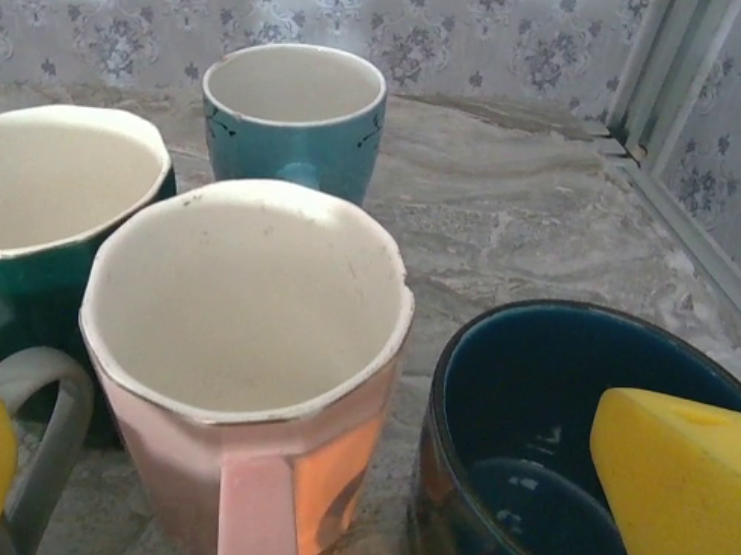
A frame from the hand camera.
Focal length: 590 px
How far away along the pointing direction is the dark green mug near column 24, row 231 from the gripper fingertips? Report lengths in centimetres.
11.4 centimetres.
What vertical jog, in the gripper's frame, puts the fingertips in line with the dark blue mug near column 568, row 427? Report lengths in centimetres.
8.7 centimetres down.
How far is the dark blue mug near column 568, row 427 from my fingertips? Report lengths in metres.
0.152 metres.
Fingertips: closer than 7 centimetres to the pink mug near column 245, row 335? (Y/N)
N.
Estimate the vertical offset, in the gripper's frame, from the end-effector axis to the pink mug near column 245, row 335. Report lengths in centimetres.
4.7 centimetres down.
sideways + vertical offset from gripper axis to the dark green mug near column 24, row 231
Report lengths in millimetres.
97 millimetres to the left, then 26 millimetres down.
